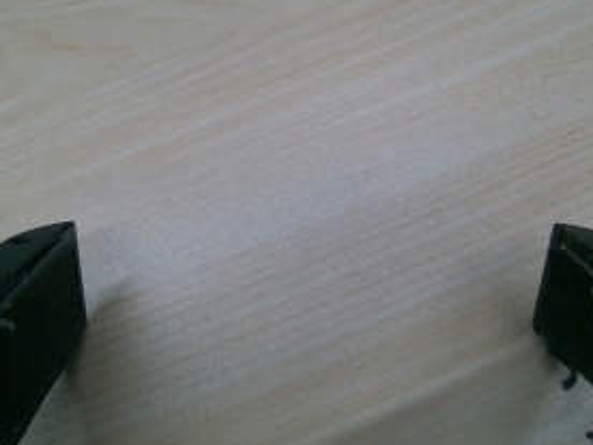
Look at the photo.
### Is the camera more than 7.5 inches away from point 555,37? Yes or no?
No.

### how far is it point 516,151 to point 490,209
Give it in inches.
0.7 inches.

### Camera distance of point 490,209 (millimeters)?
112 millimeters.

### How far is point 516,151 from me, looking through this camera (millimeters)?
119 millimeters.

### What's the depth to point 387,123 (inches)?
4.8 inches.

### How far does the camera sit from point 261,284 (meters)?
0.104 meters.

